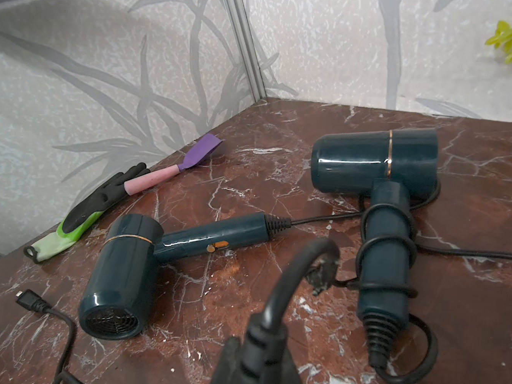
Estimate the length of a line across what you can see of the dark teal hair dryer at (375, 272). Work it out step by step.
Physical size ≈ 20.8 cm
Opposite edges: (374, 132), (376, 371)
Size in the image = √((376 − 374)² + (371 − 132)²) = 239 px
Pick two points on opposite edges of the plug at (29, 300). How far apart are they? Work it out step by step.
Physical size ≈ 4.7 cm
Opposite edges: (17, 292), (46, 311)
Size in the image = √((46 − 17)² + (311 − 292)²) = 35 px
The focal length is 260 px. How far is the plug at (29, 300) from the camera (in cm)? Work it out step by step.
Distance from the camera = focal length × physical size ÷ size in the image = 260 × 4.7 ÷ 35 = 34.9 cm
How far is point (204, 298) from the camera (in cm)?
27.2
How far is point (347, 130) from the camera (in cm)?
43.4
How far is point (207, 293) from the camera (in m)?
0.276
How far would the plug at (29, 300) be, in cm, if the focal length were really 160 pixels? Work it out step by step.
Distance from the camera = focal length × physical size ÷ size in the image = 160 × 4.7 ÷ 35 = 21.5 cm
